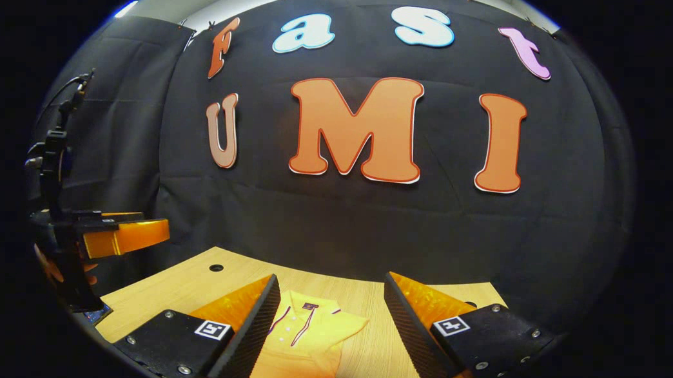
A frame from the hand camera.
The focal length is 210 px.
Operator: Camera distance of the spot at pixel [232, 184]?
Robot: 659 mm
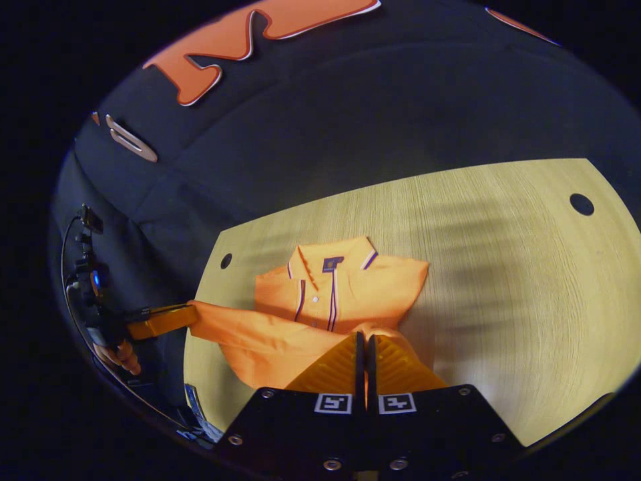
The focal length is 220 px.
Operator: Camera distance of the spot at pixel [397, 253]?
Robot: 314 mm
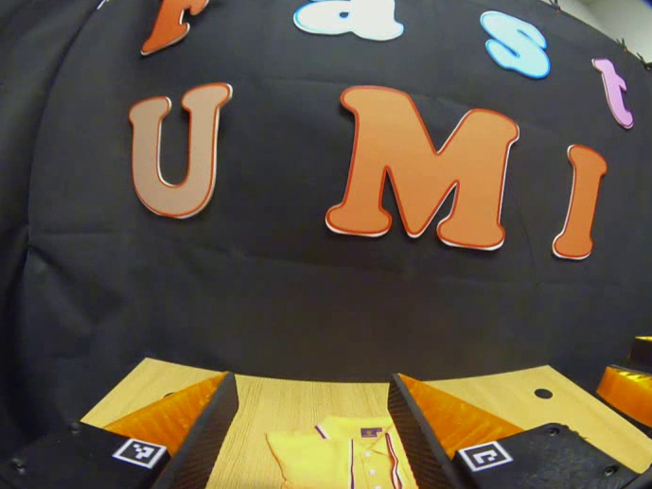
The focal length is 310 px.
Operator: Camera distance of the spot at pixel [113, 278]?
Robot: 603 mm
